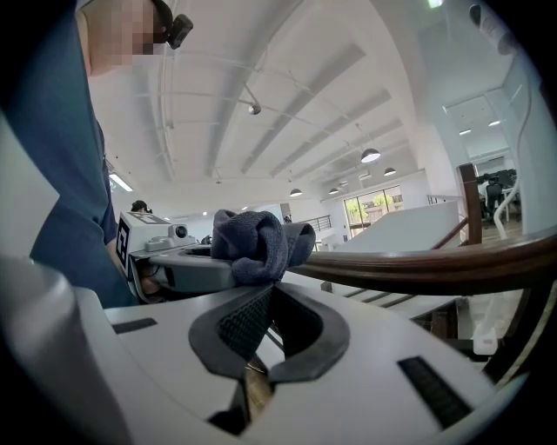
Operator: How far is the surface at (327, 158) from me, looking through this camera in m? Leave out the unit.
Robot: 5.12
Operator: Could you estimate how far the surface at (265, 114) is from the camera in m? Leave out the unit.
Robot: 2.75
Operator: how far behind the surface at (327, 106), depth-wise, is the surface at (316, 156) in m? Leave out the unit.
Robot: 2.41
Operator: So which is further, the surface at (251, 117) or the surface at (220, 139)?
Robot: surface at (220, 139)
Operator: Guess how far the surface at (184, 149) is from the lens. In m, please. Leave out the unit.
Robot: 3.15
